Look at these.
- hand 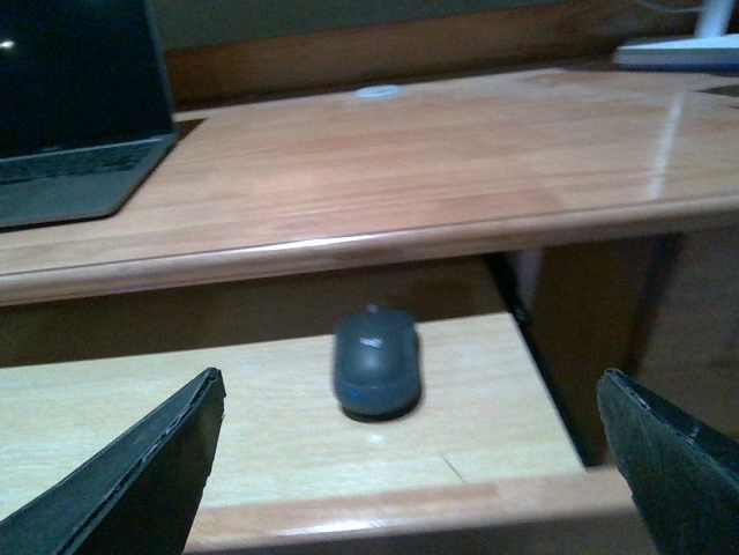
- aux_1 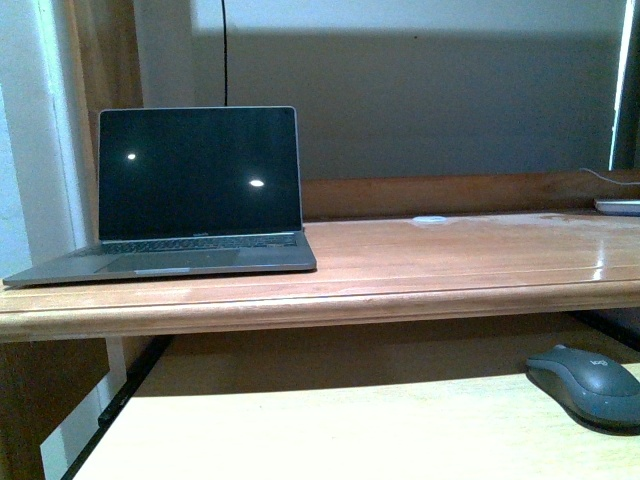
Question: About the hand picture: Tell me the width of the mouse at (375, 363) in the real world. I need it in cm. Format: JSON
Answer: {"value_cm": 5.4}

